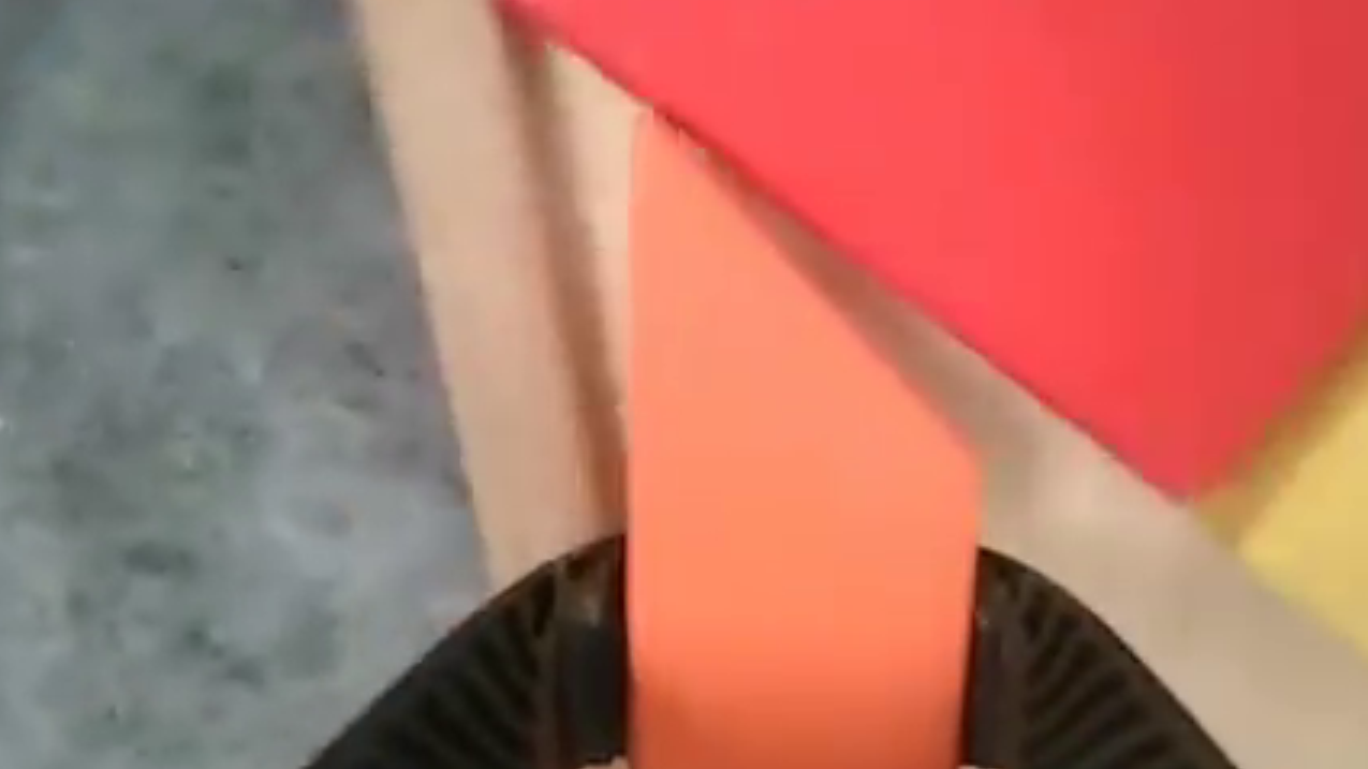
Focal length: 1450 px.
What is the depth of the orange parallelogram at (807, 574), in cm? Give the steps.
Physical size: about 2.6 cm
Endpoints: (626, 574), (973, 574)
Size in pixels = 973 - 626 = 347 px
Depth = focal length * physical size / size in pixels = 1450 * 2.6 / 347 = 10.9 cm
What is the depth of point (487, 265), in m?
0.108
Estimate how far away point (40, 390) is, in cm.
11.5
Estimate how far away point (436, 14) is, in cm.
10.1
